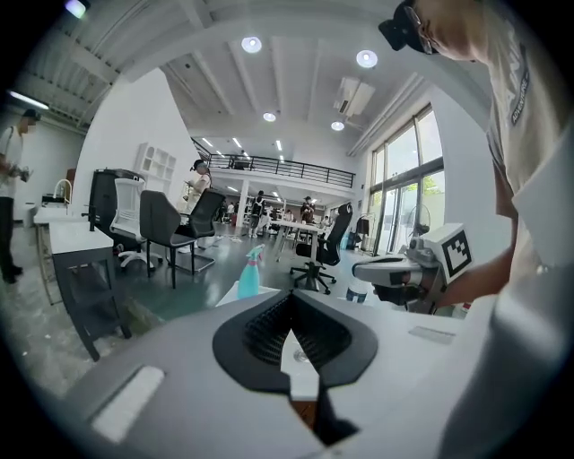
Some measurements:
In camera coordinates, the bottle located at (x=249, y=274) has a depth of 0.45 m.
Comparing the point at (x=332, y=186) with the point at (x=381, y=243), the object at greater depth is the point at (x=332, y=186).
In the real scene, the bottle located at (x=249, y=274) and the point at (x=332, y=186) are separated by 6.15 m, point to point.
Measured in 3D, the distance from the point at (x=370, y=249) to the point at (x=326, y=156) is 4.65 m.
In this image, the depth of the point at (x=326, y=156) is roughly 5.97 m.
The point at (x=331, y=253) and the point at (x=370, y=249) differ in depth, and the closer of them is the point at (x=331, y=253).
